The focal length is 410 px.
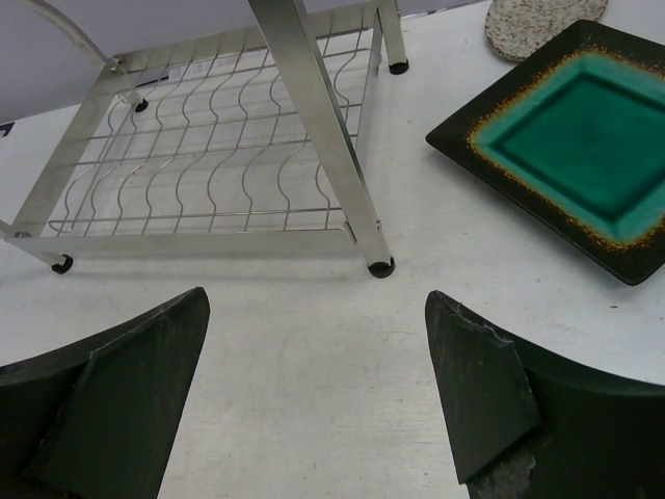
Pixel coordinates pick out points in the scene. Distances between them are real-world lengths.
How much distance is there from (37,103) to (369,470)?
2.554 ft

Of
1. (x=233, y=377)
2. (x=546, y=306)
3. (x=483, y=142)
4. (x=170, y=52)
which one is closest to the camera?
(x=546, y=306)

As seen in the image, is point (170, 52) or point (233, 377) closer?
point (233, 377)

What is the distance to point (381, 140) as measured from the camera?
427 millimetres

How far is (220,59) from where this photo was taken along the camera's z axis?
1.917ft

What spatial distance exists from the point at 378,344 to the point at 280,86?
0.363 metres

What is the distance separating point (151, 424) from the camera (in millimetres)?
105

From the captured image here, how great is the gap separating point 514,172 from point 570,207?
55mm

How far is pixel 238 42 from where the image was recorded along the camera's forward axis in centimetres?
49.1

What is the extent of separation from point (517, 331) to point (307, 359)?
164 millimetres

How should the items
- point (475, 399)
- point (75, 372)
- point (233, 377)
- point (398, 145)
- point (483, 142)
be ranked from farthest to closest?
1. point (398, 145)
2. point (483, 142)
3. point (233, 377)
4. point (475, 399)
5. point (75, 372)

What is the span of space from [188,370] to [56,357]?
51 mm

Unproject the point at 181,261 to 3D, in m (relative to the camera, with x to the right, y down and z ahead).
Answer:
(-0.159, 0.006, 0.427)

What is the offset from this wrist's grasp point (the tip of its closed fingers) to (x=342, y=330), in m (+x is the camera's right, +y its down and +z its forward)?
(0.014, 0.045, 0.189)

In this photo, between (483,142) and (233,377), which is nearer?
(233,377)

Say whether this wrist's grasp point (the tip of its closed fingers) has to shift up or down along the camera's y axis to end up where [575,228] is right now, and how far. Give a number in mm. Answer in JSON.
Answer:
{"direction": "up", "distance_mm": 37}

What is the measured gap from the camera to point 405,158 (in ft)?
1.333

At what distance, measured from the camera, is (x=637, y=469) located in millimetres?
52

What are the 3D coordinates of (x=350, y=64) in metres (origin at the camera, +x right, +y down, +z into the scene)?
(0.022, -0.236, 0.502)

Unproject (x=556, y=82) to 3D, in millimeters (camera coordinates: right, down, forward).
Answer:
(211, -163, 380)

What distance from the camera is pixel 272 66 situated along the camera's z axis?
533mm

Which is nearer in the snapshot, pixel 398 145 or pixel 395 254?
pixel 395 254

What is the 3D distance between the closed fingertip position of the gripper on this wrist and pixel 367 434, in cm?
18.6

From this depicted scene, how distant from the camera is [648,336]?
27.2cm

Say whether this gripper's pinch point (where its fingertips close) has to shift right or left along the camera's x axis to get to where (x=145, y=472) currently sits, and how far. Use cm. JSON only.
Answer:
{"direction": "left", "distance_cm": 4.1}

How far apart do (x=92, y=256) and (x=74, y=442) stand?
46.1 centimetres

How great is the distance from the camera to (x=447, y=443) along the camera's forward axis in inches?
10.87
